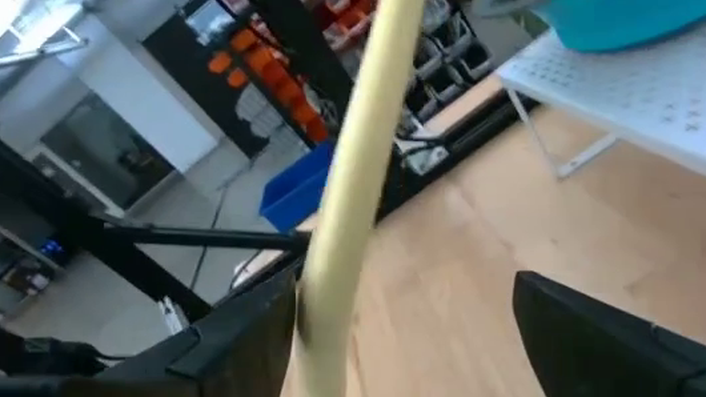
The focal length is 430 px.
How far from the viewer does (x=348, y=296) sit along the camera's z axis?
11.0 centimetres

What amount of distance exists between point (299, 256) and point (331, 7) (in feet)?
5.361

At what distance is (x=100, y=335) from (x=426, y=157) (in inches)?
138.75

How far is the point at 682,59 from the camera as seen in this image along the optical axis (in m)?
0.250

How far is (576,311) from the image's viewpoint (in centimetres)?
7.9

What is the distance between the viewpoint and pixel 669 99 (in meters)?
0.233

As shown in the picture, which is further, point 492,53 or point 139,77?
point 139,77

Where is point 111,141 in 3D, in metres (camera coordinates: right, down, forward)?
(-2.625, -0.611, 4.720)

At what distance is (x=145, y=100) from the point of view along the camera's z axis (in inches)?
182.25

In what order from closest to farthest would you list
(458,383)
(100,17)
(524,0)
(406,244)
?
(524,0), (458,383), (406,244), (100,17)

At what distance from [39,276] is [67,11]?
280.5 centimetres

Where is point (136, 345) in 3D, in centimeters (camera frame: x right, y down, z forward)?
(-139.2, 94.9, 273.6)

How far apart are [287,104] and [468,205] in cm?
209.8

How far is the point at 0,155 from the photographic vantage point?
0.515 metres

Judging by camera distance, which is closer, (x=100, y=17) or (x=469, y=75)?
(x=469, y=75)

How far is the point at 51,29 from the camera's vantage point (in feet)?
14.018

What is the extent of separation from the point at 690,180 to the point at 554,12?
192mm

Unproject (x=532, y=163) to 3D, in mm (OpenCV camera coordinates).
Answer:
(208, -41, 495)

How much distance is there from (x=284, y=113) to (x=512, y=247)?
2237 mm

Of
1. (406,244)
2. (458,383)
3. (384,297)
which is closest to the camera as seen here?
(458,383)

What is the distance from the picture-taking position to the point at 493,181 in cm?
51.5

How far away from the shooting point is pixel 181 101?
4716mm

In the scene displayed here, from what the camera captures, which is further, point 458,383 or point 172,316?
point 172,316
